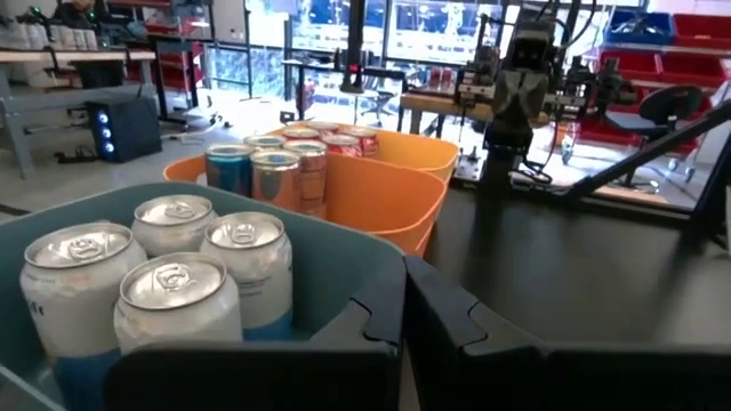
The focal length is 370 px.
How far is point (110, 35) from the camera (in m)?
3.280
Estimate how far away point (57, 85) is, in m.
2.906
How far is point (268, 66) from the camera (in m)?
3.936
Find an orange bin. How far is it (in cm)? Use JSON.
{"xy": [384, 198], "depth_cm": 45.8}
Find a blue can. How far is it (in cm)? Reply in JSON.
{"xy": [226, 155], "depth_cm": 38.5}
